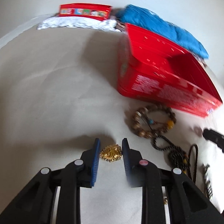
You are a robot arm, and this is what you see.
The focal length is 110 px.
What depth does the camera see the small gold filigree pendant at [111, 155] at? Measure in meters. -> 0.116 m
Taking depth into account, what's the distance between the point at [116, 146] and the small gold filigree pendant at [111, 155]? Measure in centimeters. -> 1.2 cm
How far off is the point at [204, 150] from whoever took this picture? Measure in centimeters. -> 16.5 cm
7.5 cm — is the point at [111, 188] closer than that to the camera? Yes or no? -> no
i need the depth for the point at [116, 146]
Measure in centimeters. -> 12.3 cm
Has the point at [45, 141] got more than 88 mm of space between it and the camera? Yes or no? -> yes
